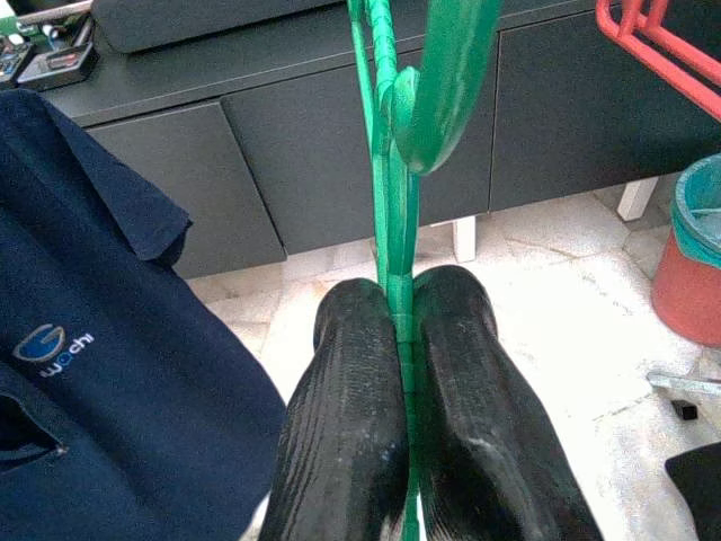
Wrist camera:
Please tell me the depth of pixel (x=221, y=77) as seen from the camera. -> Roughly 57.9 centimeters.
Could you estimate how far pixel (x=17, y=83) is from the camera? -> Roughly 62.7 centimeters.
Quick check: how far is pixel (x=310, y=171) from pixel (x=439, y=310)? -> Roughly 66.2 centimeters in a straight line.
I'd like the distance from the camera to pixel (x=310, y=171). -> I'd estimate 71.2 centimeters.
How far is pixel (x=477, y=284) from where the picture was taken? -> 8.6 centimeters or so.
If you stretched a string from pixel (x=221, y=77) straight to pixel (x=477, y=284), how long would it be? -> Straight line: 59.0 centimeters.
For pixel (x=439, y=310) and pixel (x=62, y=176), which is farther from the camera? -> The farther one is pixel (x=62, y=176).
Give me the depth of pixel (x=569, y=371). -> 82.8 centimeters from the camera.
